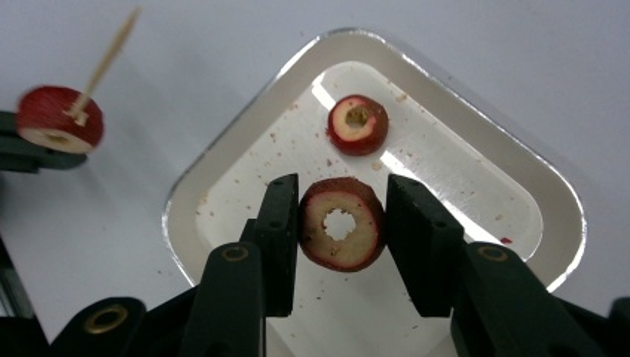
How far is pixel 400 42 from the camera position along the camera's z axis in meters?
0.17

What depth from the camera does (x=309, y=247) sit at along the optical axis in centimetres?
8.6

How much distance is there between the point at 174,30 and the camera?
218 mm

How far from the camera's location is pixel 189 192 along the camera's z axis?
177 mm

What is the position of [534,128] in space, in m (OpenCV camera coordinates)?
(0.100, -0.023, 0.146)

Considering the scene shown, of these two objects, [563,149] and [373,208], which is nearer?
[373,208]

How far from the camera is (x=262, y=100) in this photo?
0.17 meters

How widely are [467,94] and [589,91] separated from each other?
1.97 inches

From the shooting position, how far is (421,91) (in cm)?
15.4

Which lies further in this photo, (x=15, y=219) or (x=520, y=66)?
(x=15, y=219)

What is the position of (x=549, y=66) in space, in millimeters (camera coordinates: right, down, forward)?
(109, -52, 149)

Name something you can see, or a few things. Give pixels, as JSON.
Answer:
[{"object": "red-skinned fruit ring", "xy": [342, 222]}]

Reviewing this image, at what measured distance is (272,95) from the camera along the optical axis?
0.17 m

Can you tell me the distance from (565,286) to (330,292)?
9.9 cm

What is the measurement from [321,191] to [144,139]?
0.549ft

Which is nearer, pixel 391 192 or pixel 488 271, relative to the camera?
pixel 488 271

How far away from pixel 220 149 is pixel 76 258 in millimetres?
125

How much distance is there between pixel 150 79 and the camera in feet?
0.71
